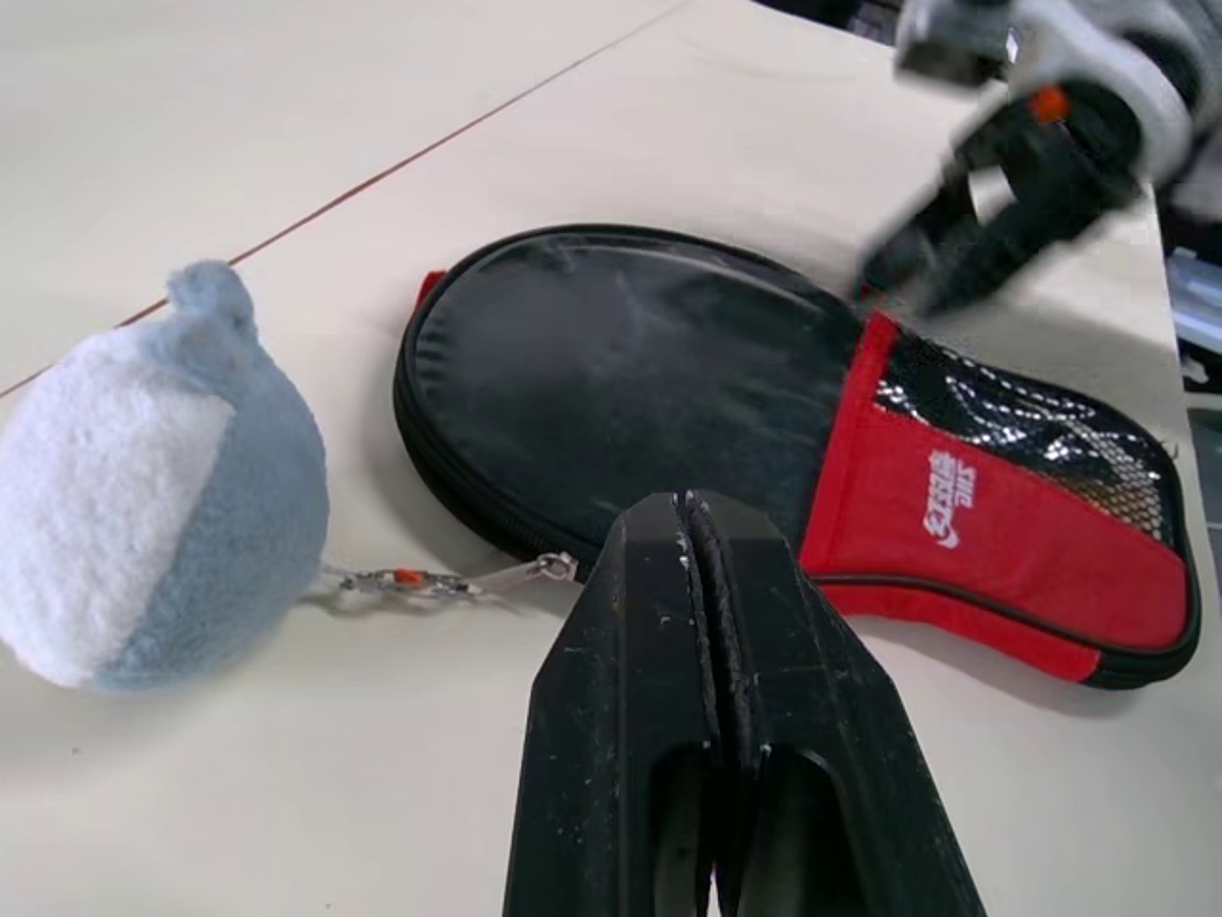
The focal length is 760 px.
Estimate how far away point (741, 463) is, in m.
0.239
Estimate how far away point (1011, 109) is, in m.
0.244
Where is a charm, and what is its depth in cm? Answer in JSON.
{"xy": [144, 509], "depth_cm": 13.3}
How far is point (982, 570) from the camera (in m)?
0.222
